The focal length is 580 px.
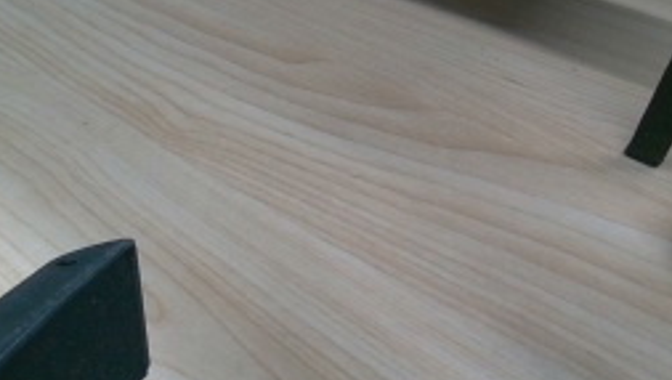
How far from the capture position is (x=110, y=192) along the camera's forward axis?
11.8 cm

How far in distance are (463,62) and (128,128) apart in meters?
0.09

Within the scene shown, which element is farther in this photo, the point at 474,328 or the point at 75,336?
the point at 474,328

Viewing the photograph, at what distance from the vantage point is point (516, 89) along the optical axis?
6.24 inches

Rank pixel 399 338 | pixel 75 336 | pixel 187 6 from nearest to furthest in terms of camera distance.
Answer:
pixel 75 336 → pixel 399 338 → pixel 187 6

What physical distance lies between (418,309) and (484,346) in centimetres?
1.3

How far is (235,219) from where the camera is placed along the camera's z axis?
11.4 centimetres

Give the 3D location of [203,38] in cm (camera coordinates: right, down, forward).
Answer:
(-3.7, -4.3, 16.8)

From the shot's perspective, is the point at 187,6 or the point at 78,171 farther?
the point at 187,6

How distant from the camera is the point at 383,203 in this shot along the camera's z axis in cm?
12.0

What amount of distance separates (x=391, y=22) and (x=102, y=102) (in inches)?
3.57

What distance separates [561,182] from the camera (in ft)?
0.42

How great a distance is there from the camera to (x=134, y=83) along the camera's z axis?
14.8cm

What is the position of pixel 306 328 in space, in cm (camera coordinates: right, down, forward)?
(-0.5, 2.3, 9.6)

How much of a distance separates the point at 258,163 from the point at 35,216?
1.75 inches

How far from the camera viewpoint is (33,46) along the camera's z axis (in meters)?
0.16

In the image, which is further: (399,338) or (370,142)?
(370,142)

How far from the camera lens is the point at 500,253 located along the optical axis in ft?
0.36

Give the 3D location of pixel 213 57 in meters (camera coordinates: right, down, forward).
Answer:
(-0.033, -0.036, 0.161)

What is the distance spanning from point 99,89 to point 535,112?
0.362 ft

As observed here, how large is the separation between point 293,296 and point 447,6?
132mm

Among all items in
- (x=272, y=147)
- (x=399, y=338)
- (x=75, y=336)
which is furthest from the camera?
(x=272, y=147)

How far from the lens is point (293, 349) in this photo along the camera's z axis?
92 millimetres
